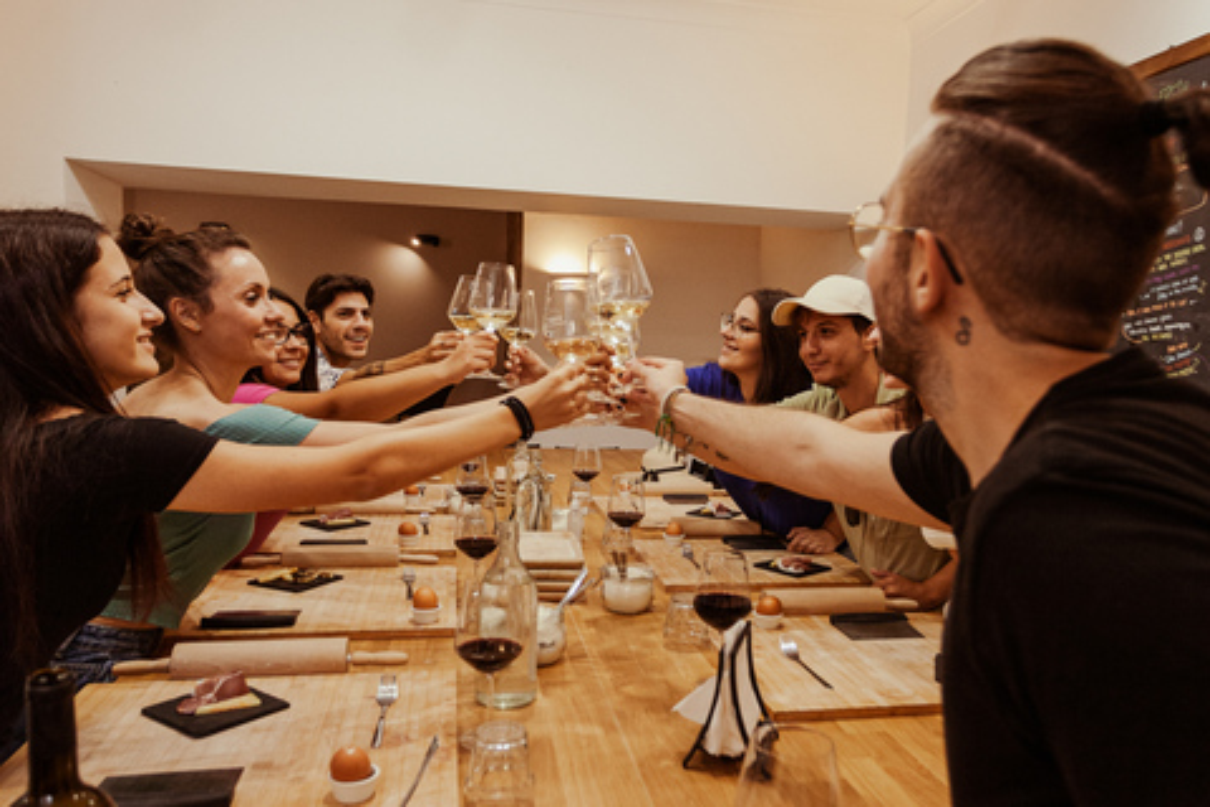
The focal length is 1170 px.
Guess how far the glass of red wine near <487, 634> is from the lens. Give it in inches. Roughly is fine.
The camera is separated from the glass of red wine near <487, 634> by 62 inches.

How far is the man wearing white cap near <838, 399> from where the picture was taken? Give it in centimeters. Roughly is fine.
The man wearing white cap near <838, 399> sits 282 centimeters from the camera.

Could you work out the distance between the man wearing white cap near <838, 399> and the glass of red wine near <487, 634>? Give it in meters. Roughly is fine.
The segment joining the man wearing white cap near <838, 399> and the glass of red wine near <487, 634> has a length of 1.48 meters.

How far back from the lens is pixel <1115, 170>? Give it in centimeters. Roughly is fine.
From where the picture was taken, pixel <1115, 170> is about 105 centimeters away.

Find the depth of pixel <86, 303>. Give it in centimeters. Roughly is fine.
The range from the camera to pixel <86, 303> is 164 centimeters.

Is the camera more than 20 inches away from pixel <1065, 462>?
yes

